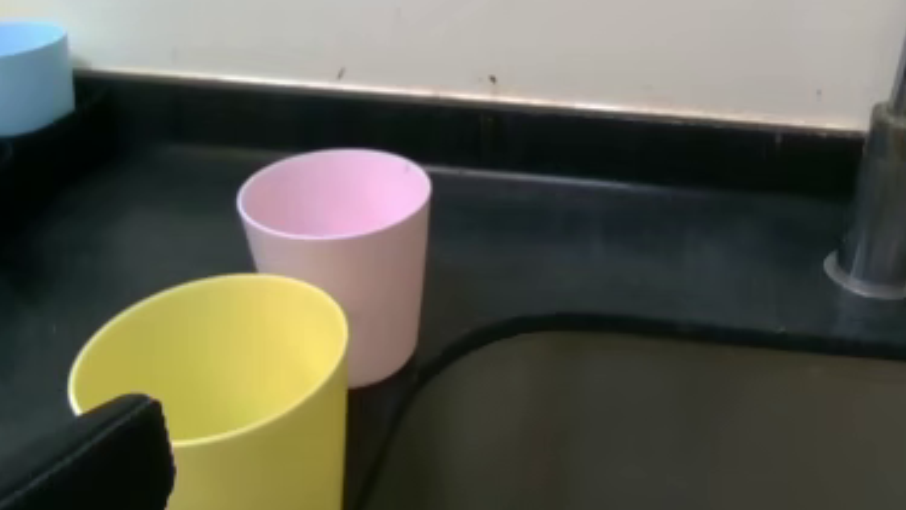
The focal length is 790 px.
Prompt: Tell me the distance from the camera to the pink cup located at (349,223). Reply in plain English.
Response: I'd say 349 mm.

